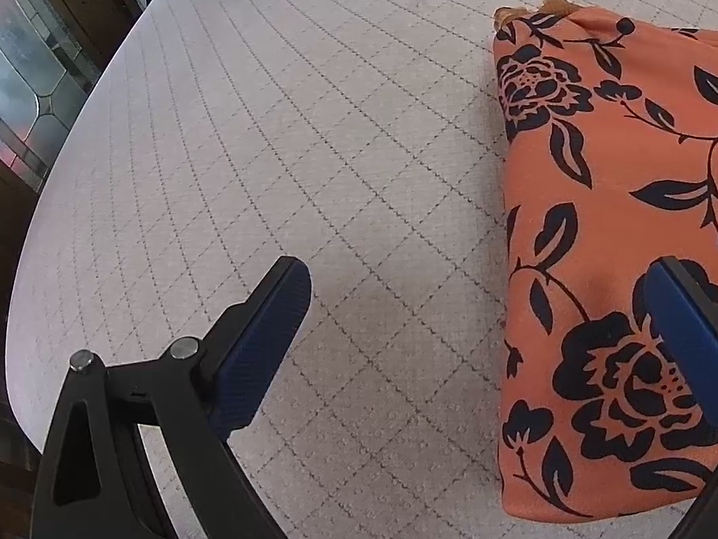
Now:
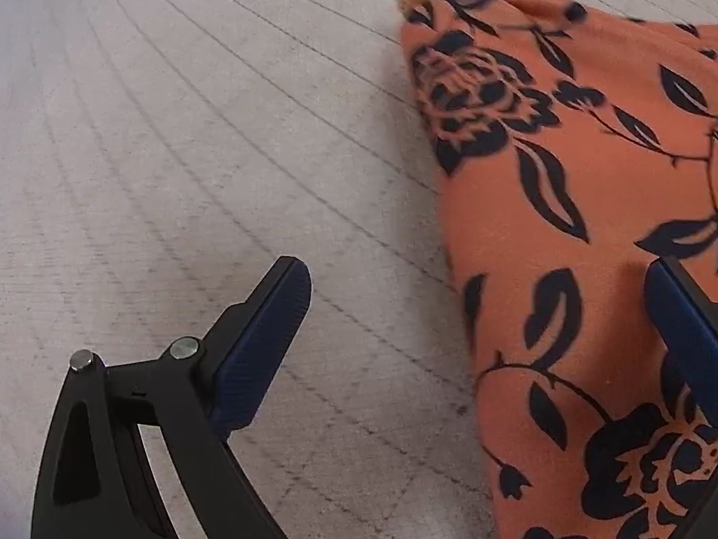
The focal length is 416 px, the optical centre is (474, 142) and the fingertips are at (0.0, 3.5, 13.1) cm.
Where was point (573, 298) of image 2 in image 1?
[572, 223]
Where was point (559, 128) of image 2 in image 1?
[591, 113]
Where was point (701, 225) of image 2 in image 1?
[693, 186]
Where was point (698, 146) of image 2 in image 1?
[711, 129]
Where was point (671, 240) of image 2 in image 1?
[663, 194]
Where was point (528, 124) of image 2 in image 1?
[566, 109]
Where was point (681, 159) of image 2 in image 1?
[689, 138]
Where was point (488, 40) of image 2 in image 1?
[553, 50]
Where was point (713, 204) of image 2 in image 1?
[708, 172]
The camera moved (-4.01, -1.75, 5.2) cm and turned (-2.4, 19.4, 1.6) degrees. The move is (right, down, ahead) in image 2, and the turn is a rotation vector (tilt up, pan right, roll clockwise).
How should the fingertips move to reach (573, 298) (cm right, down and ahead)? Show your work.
In image 1: (572, 223)
Lens distortion: small
With the camera's turn undone = (572, 223) rotated by (2.4, -19.4, -1.6) degrees = (431, 203)
Disparity in x = 431 − 573 = -142 px
Pixels from centre = 431 − 474 = -43 px
Depth = (focal length × move right − pixels from centre × move ahead) / disparity = (416 × (-4.01) − (-43) × 5.2) / (-142) = (-1668.16 − (-223.6)) / (-142) = -1444.56 / (-142) = 10.2 cm
Right of the camera ≈ 2.6 cm
Down from the camera ≈ 4.1 cm
Offset = (right, down, depth) − fingertips = (2.6, 4.1, 10.2) − (0.0, 3.5, 13.1) = (2.6, 0.6, -2.9) cm
Between the fingers? maybe
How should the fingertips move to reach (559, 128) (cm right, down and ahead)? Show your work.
In image 1: (591, 113)
Lens distortion: small
With the camera's turn undone = (591, 113) rotated by (2.4, -19.4, -1.6) degrees = (446, 95)
Disparity in x = 446 − 559 = -113 px
Pixels from centre = 446 − 474 = -28 px
Depth = (focal length × move right − pixels from centre × move ahead) / disparity = (416 × (-4.01) − (-28) × 5.2) / (-113) = (-1668.16 − (-145.6)) / (-113) = -1522.56 / (-113) = 13.5 cm
Right of the camera = (x − centre x) × depth / focal length = (559 − 474) × 13.5 / 416 = 2.8 cm
Down from the camera = (y − centre y) × depth / focal length = (128 − 142) × 13.5 / 416 = -0.5 cm
Offset = (right, down, depth) − fingertips = (2.8, -0.5, 13.5) − (0.0, 3.5, 13.1) = (2.8, -4.0, 0.4) cm
Between the fingers? no
